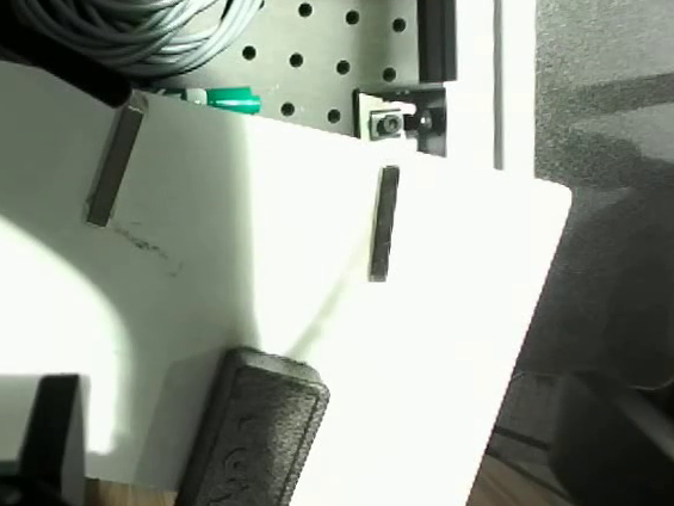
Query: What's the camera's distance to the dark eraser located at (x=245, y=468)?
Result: The camera is 43.3 centimetres from the dark eraser located at (x=245, y=468).
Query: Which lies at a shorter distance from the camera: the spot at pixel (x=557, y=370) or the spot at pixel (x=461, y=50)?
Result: The spot at pixel (x=461, y=50) is closer.
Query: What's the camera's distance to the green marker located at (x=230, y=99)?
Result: 45.3 centimetres or so.
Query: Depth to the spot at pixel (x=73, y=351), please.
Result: The depth is 42.5 centimetres.
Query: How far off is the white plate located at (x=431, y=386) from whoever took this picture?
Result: It's 48.0 centimetres away.
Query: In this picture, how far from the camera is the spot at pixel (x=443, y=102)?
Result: Depth: 45.9 centimetres.
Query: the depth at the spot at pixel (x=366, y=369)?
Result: I'd estimate 46.8 centimetres.
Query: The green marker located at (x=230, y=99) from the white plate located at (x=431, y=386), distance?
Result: Somewhere around 18.4 centimetres.
